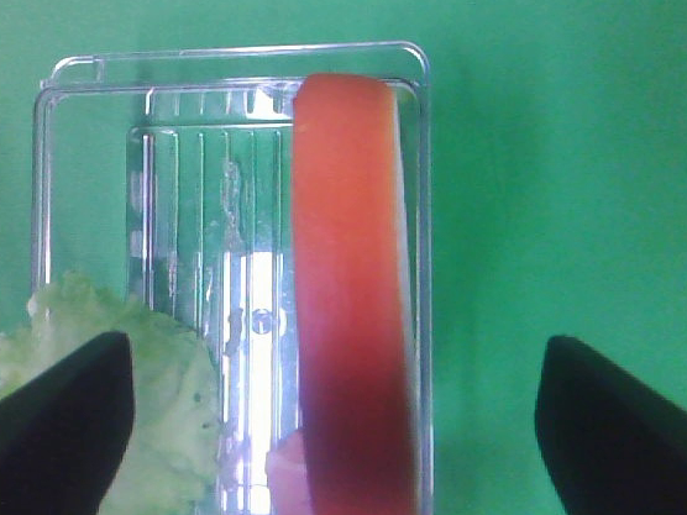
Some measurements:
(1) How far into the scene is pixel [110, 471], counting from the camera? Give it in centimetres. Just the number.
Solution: 11.3
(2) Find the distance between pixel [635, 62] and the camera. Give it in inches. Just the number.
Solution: 9.0
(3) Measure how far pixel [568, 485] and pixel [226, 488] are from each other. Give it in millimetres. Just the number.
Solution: 174
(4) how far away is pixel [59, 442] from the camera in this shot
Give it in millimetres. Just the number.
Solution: 92
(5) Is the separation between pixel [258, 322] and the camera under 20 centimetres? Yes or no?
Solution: No.
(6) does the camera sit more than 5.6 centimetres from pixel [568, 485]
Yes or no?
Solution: Yes.
